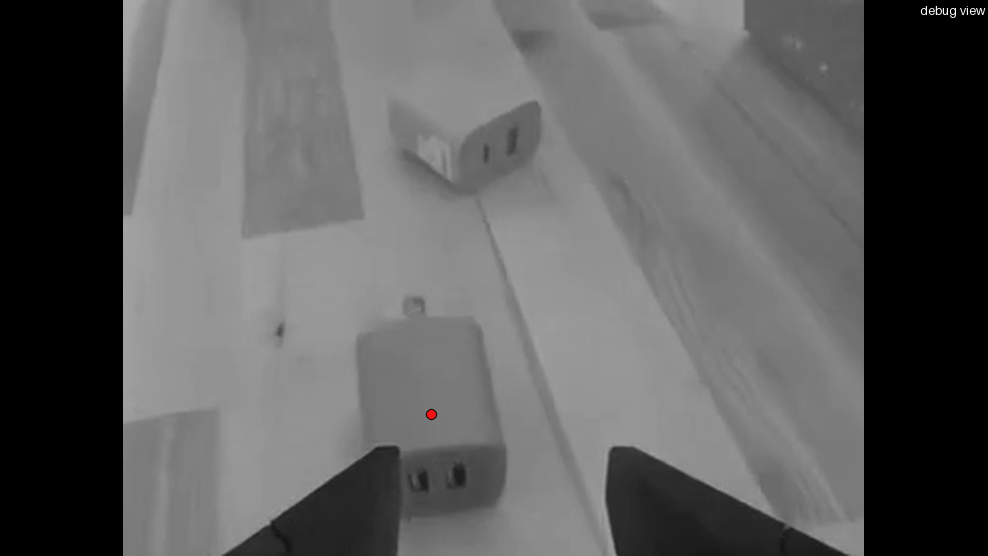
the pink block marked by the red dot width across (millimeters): 32
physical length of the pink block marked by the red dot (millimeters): 50
